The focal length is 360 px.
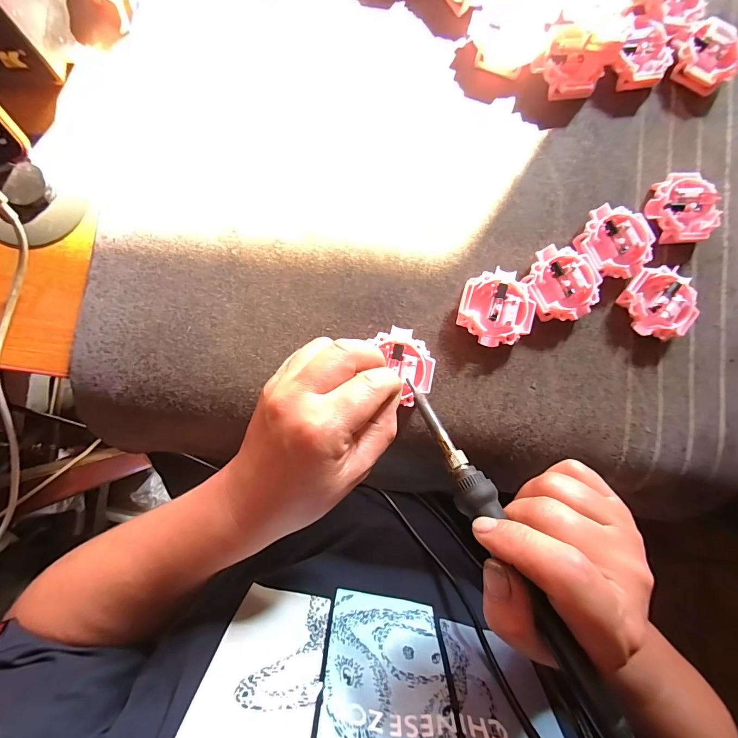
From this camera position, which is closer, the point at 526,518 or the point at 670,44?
the point at 526,518

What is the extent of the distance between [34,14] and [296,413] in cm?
31.1

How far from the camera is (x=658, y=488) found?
11.38 inches

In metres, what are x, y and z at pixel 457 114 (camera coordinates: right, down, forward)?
(0.069, -0.200, 0.286)

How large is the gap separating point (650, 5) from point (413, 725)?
530 millimetres

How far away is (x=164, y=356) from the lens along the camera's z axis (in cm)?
25.3

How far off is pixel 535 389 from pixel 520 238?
11.6cm

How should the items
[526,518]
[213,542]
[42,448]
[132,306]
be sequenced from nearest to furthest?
[526,518], [213,542], [132,306], [42,448]

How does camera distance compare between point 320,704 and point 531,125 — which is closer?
point 320,704

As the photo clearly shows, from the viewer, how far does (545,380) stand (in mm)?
270

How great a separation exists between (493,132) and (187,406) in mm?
309

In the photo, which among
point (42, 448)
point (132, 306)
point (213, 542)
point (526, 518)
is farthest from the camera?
point (42, 448)

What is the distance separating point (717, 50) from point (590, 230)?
0.19 metres

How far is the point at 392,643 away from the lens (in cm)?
25.8

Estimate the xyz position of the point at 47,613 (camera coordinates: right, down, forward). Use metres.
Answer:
(-0.205, 0.156, 0.232)

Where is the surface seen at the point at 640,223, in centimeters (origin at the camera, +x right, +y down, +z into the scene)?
(20.2, -10.8, 27.0)

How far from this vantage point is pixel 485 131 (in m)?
0.28

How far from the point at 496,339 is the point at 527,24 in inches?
9.59

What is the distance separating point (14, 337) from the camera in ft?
0.83

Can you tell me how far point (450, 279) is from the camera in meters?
0.27

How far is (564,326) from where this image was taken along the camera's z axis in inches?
10.74

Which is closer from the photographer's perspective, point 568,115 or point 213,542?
point 213,542

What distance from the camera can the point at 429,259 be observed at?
0.888 feet
